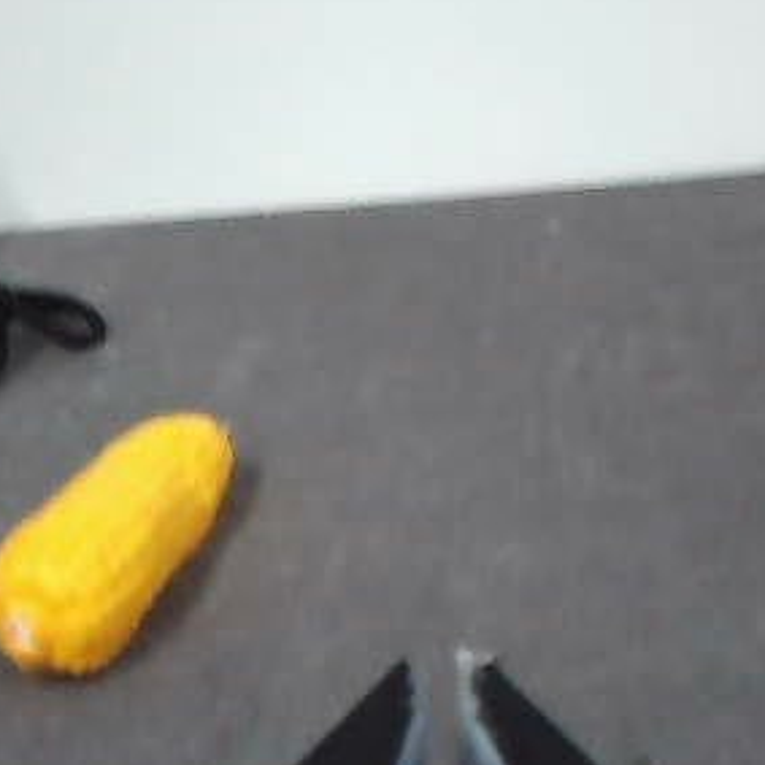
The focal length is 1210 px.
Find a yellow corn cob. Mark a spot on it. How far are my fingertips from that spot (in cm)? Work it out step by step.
Where the fingertips would meet: pixel (454, 687), depth ≈ 13.4 cm
Yellow corn cob: pixel (74, 579), depth ≈ 35.4 cm
Ahead = object depth - fingertip depth = 35.4 - 13.4 = 22.0 cm
Right of the fingertips ≈ -11.0 cm
Down from the fingertips ≈ 1.1 cm
Total distance = √(ahead² + right² + down²) = √(22.0² + (-11.0)² + 1.1²) = 24.6 cm
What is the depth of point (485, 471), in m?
0.460
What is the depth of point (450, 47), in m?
0.740
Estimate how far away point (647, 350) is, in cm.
54.5
